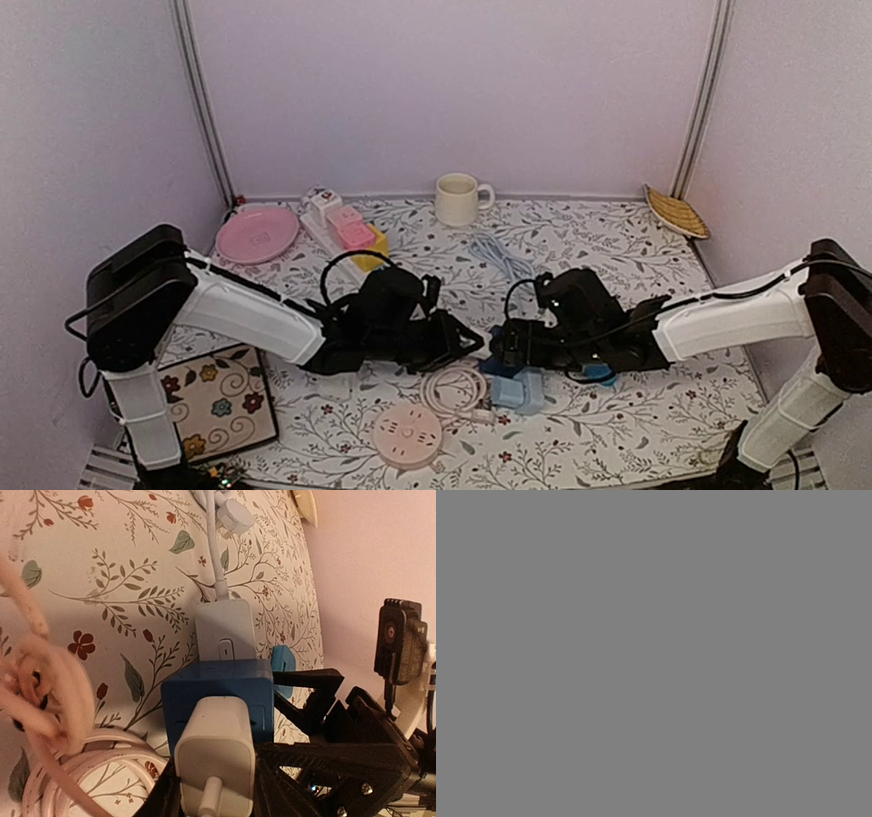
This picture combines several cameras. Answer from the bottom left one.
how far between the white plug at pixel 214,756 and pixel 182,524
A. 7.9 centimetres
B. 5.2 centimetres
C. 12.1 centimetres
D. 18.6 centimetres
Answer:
D
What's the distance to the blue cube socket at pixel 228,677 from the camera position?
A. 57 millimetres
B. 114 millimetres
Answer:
B
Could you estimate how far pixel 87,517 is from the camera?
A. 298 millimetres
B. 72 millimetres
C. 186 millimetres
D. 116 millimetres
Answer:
D
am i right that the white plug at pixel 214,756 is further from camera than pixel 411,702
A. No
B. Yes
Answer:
A
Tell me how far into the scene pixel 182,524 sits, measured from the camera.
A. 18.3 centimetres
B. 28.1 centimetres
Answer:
A
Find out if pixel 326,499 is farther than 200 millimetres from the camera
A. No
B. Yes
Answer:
B
